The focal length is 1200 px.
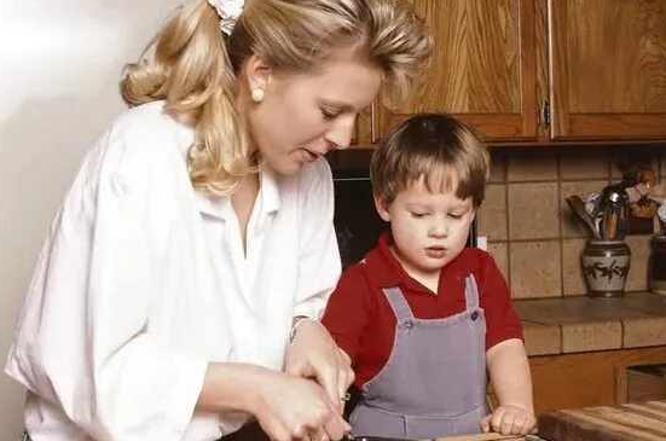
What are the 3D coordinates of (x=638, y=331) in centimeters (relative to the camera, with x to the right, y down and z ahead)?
(72, 26, 282)

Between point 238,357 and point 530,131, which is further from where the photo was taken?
point 530,131

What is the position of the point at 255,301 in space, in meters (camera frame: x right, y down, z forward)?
(-0.10, 0.11, 1.62)

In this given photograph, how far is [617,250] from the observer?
328cm

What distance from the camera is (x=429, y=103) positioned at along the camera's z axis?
292cm

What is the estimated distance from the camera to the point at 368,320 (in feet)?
6.55

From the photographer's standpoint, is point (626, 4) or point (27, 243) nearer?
point (27, 243)

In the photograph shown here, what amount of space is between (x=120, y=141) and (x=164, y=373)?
280 mm

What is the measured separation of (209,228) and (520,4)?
5.42 feet

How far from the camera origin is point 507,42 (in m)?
2.99

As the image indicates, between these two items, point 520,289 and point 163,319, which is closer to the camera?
point 163,319

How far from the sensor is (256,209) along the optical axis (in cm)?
166

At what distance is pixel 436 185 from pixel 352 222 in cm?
86

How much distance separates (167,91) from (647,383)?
1.64 meters

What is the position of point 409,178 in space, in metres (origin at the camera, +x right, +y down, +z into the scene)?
(0.13, -0.07, 1.97)

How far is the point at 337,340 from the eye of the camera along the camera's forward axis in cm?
193

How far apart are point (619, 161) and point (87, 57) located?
170cm

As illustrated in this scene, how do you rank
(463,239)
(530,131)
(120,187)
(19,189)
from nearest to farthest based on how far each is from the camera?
(120,187) → (463,239) → (19,189) → (530,131)

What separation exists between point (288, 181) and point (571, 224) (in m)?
1.84

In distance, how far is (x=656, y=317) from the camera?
286 cm

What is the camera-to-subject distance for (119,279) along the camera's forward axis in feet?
4.46

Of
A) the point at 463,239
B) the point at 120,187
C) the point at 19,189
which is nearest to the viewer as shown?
the point at 120,187

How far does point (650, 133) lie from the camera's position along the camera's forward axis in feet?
10.3
